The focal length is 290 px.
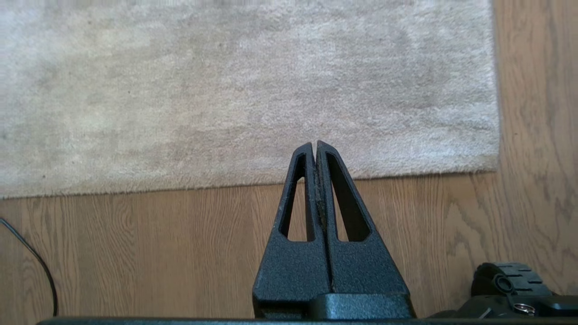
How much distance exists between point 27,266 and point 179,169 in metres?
0.414

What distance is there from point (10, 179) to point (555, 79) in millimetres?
1139

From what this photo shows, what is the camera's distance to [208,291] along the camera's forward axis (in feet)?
1.985

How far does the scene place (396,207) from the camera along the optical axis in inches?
22.61

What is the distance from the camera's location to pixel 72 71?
62.4 cm

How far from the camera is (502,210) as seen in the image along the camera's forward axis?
557 millimetres

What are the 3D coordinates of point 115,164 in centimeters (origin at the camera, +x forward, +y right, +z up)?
(61.5, -36.7, 0.7)

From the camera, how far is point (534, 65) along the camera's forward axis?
21.90 inches

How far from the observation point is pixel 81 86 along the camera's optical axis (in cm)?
62.2

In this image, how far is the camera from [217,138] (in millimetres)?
595

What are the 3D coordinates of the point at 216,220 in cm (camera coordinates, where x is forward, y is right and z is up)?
(60.3, -14.9, -10.7)

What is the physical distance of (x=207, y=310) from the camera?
1.983 ft

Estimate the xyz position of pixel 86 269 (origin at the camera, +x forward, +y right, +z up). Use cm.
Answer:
(63.6, -44.4, -22.2)

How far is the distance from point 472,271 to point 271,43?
1.964 feet

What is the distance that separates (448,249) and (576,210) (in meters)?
0.246

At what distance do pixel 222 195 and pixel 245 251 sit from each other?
123 millimetres

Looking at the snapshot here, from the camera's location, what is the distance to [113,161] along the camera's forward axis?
2.018ft

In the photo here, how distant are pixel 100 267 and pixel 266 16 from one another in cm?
64.3
